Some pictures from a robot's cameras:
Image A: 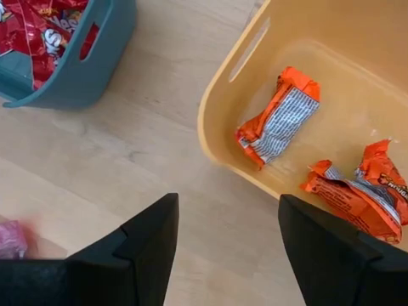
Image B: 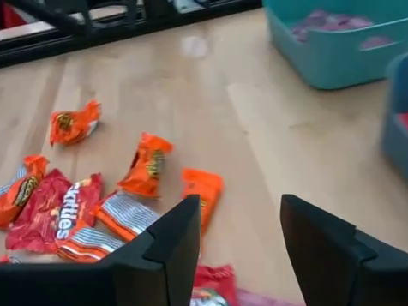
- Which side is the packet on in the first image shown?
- Right.
